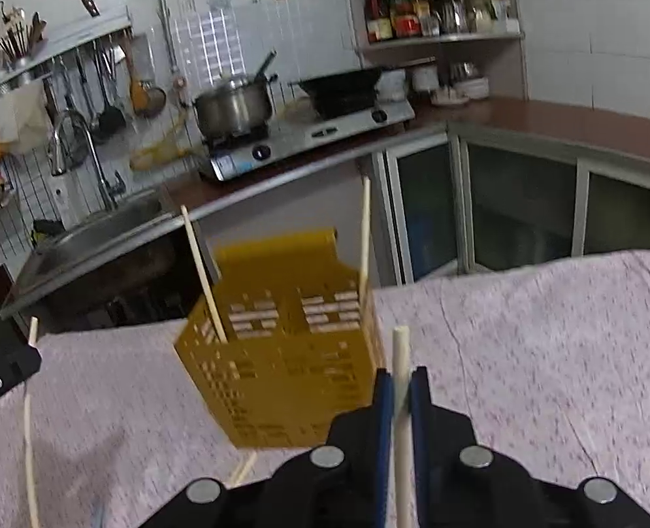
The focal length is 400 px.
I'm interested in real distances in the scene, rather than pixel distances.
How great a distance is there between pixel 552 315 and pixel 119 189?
136.5cm

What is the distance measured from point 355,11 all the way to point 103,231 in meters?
1.389

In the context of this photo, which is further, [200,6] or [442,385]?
[200,6]

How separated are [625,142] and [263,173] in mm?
1024

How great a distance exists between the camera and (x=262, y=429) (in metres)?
0.327

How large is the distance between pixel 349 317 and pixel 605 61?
60.21 inches

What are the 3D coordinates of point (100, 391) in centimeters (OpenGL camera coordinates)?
(-30.5, -16.2, -45.6)

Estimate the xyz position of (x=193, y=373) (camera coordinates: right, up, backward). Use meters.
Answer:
(-0.108, -0.085, -0.303)

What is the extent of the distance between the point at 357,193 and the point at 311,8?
2.976 ft

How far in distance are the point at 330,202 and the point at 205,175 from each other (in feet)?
1.458

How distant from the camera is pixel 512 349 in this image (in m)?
0.361

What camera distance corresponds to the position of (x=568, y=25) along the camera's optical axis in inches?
46.57

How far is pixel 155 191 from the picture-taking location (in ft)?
4.401

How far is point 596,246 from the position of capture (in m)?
0.974

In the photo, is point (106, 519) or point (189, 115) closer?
point (106, 519)

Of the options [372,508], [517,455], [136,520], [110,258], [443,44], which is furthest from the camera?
[443,44]

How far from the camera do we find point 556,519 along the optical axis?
0.053 meters

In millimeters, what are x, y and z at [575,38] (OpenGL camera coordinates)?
(944, 922, -1184)

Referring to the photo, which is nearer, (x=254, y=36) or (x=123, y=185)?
(x=123, y=185)

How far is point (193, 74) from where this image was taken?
1381mm

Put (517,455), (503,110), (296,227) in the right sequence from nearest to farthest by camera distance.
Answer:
(517,455) → (296,227) → (503,110)

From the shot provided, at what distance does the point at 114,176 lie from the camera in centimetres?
131.1

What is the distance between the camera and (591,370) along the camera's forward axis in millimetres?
308
